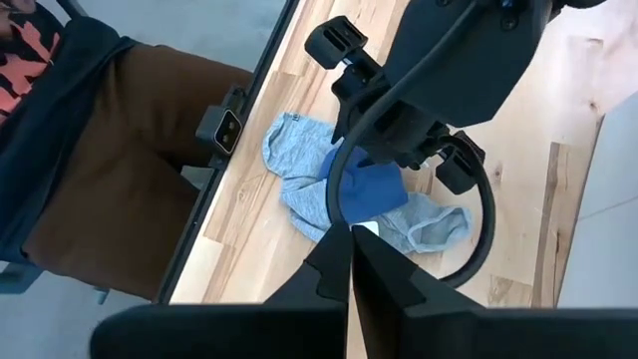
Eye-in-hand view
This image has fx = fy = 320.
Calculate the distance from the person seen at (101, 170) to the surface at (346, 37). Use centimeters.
Roughly 48 cm in a straight line.

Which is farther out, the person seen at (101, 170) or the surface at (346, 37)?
The person seen at (101, 170) sits farther back.

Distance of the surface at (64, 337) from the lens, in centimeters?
107 cm from the camera.

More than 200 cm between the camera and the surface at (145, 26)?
Nope

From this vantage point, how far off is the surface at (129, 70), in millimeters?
Roughly 596 mm from the viewpoint.

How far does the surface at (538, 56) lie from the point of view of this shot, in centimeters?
41 cm or so.

